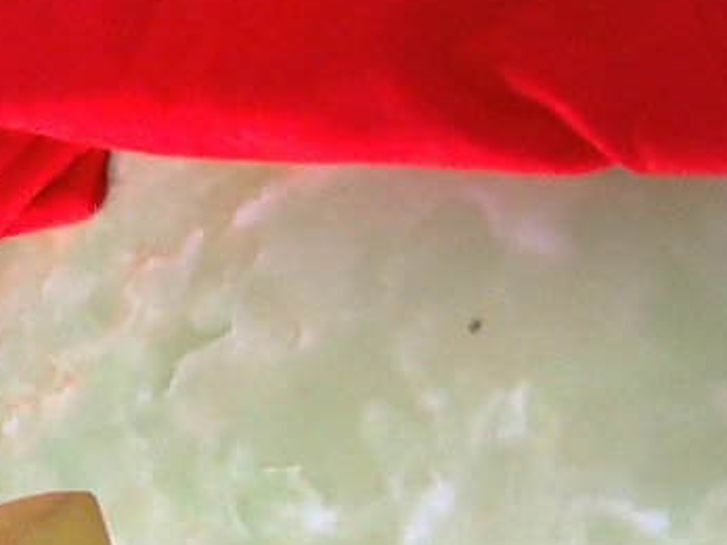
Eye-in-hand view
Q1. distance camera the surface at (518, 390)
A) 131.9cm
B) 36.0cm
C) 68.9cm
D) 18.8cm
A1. D

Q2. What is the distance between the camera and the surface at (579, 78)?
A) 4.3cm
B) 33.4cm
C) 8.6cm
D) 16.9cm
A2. D

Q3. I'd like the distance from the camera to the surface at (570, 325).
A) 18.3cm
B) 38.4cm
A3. A

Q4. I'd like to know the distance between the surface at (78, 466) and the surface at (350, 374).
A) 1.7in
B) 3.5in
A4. B

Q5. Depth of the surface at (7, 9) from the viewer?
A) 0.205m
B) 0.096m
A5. A

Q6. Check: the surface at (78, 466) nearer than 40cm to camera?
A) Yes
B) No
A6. A

